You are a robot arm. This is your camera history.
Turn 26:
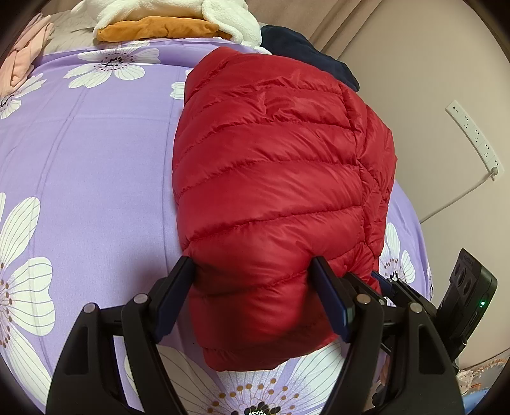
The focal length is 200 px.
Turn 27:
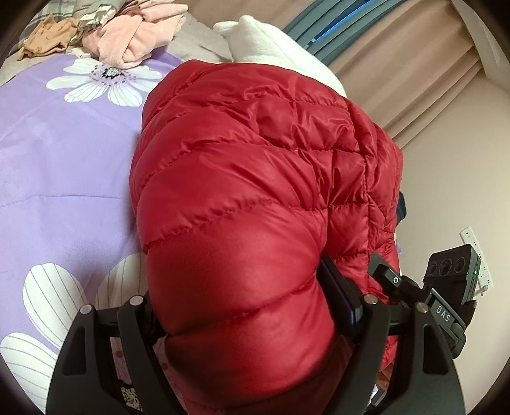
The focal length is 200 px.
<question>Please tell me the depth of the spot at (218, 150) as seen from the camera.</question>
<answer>8 cm.</answer>
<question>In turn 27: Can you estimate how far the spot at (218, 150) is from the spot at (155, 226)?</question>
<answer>4 cm.</answer>
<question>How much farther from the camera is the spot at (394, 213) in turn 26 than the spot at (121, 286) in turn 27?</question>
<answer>26 cm.</answer>
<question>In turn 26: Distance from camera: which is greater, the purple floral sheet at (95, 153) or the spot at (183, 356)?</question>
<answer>The purple floral sheet at (95, 153).</answer>
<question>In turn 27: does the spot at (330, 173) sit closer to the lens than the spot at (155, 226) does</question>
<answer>No.</answer>
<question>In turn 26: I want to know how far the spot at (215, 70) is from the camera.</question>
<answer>14 cm.</answer>
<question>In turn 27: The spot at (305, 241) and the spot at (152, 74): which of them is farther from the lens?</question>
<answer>The spot at (152, 74).</answer>
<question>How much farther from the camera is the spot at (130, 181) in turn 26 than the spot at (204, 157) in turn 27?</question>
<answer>10 cm.</answer>
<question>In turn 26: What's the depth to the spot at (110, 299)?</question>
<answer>12 cm.</answer>
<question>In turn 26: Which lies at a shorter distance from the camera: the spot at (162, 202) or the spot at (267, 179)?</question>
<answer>The spot at (267, 179).</answer>
